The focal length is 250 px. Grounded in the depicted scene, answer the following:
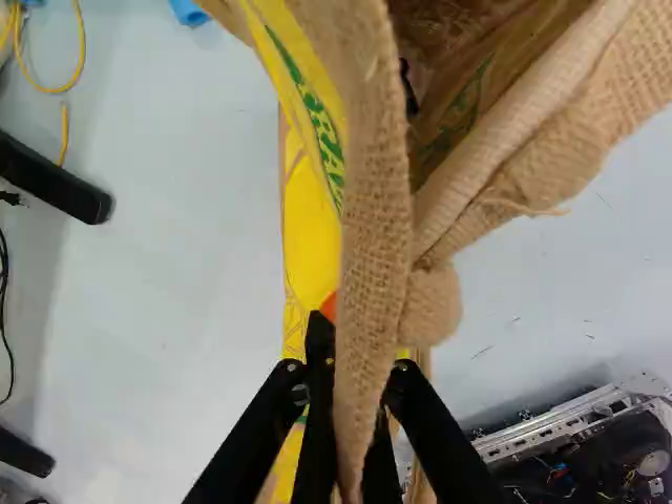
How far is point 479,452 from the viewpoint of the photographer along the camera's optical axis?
490 millimetres

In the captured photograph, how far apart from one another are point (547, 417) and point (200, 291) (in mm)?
742

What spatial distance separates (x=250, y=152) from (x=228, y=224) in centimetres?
14.3

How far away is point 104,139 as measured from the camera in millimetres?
468

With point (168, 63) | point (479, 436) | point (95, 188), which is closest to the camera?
point (168, 63)

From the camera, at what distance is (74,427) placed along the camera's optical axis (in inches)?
26.47

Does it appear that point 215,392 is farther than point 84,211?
Yes

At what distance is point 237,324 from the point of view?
549 mm

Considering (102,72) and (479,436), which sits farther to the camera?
(479,436)

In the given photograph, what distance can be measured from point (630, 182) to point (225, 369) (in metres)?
0.895

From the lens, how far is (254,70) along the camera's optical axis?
42.2 centimetres

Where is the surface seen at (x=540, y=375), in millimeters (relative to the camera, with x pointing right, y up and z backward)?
(414, -241, -525)

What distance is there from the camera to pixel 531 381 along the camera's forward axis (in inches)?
20.84

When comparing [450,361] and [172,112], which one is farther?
[450,361]

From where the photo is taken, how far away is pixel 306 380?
12.3cm

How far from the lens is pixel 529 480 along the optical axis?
44.2cm

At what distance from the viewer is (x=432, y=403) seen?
0.105m

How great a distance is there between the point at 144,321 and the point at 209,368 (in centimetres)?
18.0

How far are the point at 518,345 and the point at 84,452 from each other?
119.8 cm

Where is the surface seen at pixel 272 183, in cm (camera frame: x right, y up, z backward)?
(-13.7, 14.7, -46.6)

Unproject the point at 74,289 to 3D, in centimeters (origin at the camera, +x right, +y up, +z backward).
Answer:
(-62.4, -6.2, -55.8)

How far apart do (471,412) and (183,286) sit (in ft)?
2.285

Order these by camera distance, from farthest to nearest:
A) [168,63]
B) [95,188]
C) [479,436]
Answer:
[479,436], [95,188], [168,63]
